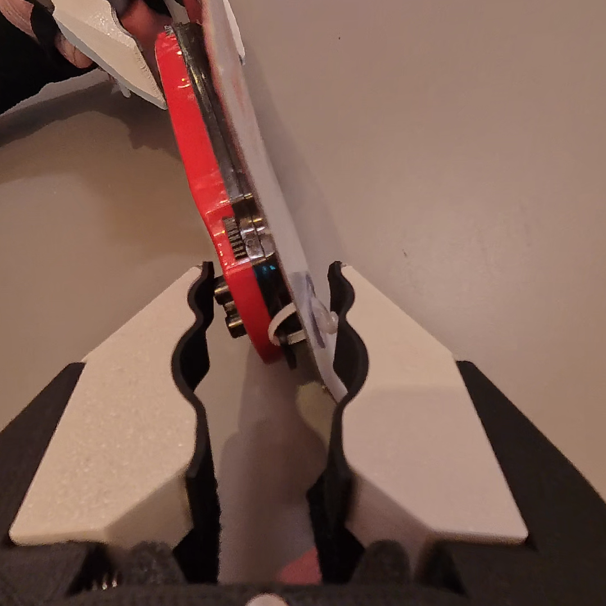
Please report the distance between the lens and the point at column 160, row 139. A rough figure will do. Don't use digits.
thirty-one centimetres
What depth does the camera see the point at column 155, row 4 at? A rough figure will do. Don't use digits.
twenty-five centimetres
Distance between the point at column 9, row 302 and the point at column 160, row 139 please
A rough figure will do. Don't use digits.
fifteen centimetres
